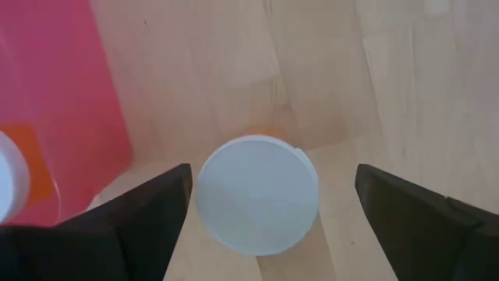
Prompt: Tell me how wide the round white-capped amber pill bottle at (259, 194) is.
Response: 4.4 centimeters

